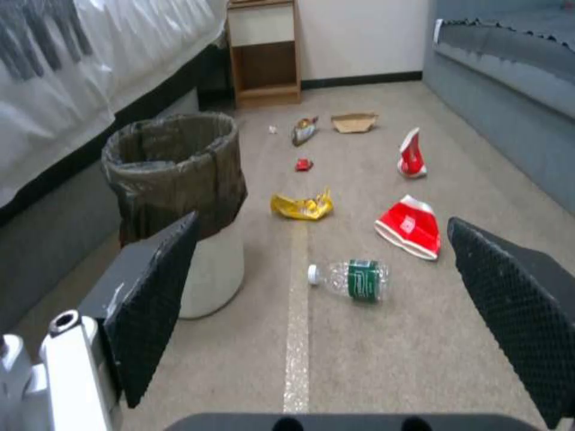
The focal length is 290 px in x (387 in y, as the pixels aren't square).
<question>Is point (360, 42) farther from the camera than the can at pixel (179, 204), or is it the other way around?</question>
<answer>point (360, 42)</answer>
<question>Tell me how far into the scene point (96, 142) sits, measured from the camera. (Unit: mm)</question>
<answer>754 mm</answer>
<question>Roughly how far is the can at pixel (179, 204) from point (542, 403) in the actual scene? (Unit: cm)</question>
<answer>46.0 cm</answer>
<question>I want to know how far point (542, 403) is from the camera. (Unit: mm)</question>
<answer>77 mm</answer>
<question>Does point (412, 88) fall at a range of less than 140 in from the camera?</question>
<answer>yep</answer>
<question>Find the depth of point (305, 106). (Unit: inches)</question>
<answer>66.8 in</answer>
